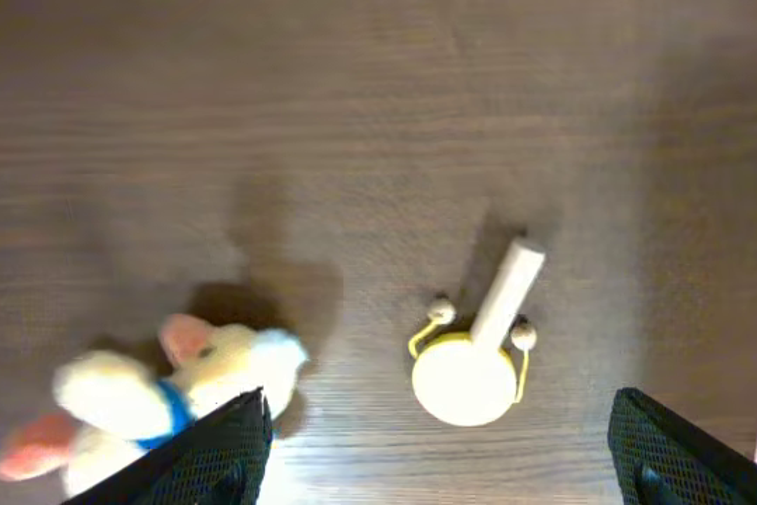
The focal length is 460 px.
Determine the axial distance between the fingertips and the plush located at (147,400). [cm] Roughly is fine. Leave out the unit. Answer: 7
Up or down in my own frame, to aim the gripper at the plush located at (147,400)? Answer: down
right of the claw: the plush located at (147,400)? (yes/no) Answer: No.
